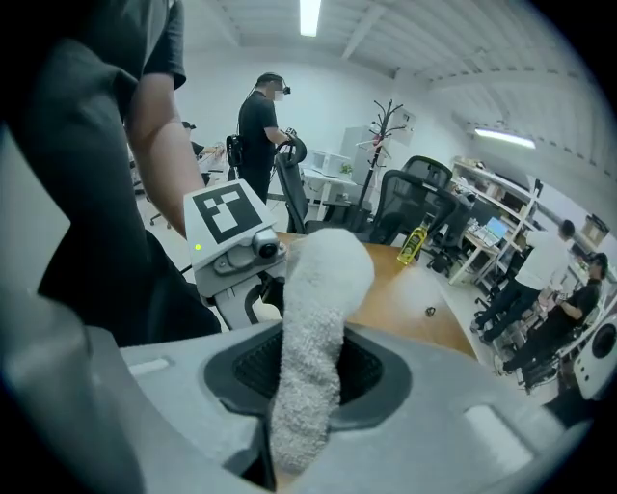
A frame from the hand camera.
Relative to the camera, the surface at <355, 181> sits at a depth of 199.3 centimeters.
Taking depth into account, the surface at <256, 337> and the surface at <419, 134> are 346.5 centimeters apart.
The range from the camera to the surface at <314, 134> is 201.8 centimeters.
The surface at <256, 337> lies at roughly 7.1 centimeters from the camera.
